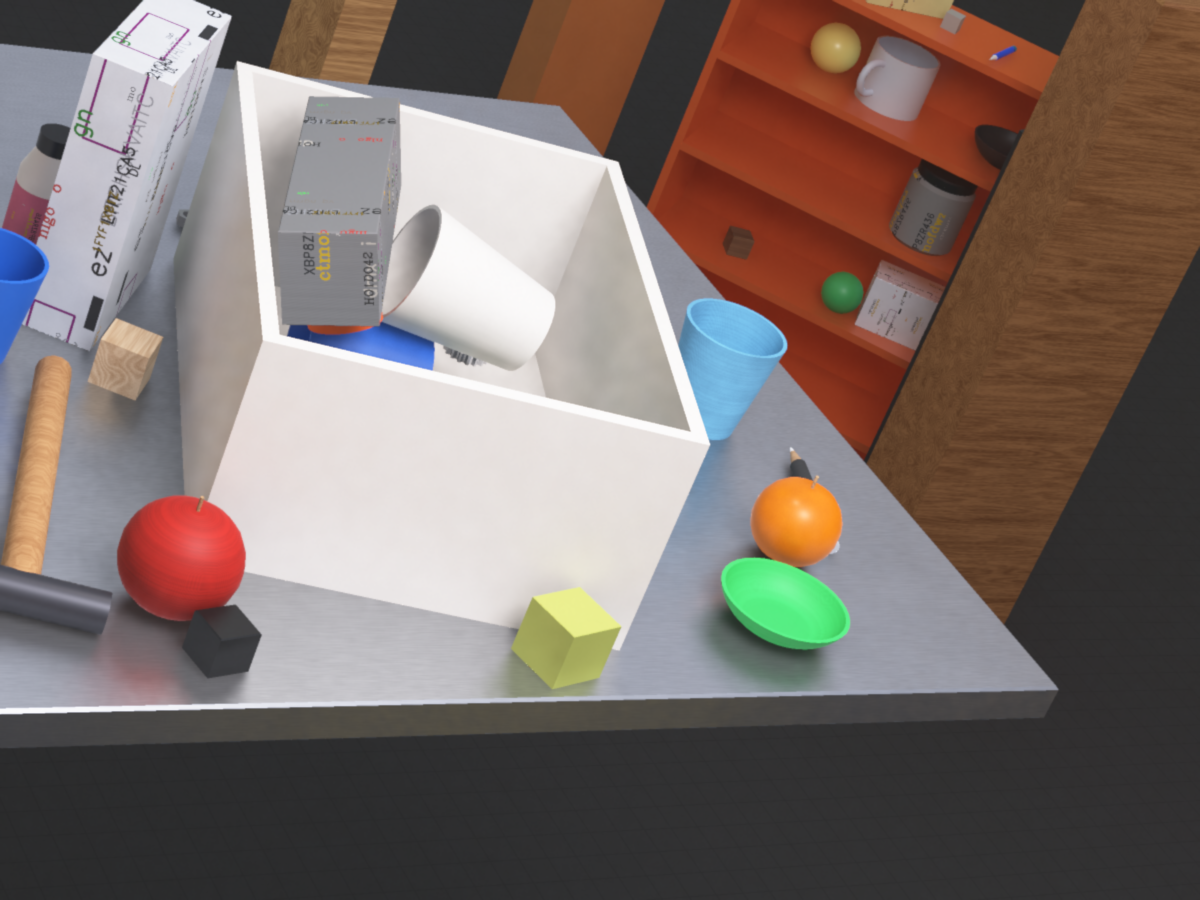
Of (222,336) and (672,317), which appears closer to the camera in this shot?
(222,336)

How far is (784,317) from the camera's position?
4124 millimetres

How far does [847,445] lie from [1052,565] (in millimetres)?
1921

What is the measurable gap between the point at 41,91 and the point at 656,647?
753 millimetres

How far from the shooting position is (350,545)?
189.8 centimetres

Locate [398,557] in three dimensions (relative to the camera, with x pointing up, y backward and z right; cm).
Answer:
(-7.0, -190.8, -13.1)

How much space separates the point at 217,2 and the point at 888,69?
1458 mm

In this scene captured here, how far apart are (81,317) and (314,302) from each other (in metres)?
0.19

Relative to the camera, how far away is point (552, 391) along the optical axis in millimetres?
2220

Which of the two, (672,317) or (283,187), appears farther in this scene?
(672,317)

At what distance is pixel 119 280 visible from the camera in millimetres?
2063

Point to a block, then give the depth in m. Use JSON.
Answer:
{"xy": [221, 641], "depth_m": 1.771}

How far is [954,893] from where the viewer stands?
3.43 meters

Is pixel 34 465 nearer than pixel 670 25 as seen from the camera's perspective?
Yes

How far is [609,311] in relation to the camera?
83.77 inches

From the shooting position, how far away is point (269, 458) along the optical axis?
1.85 m

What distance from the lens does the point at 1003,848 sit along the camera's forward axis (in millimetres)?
3544

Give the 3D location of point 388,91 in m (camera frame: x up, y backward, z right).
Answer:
(0.320, -2.618, -0.189)
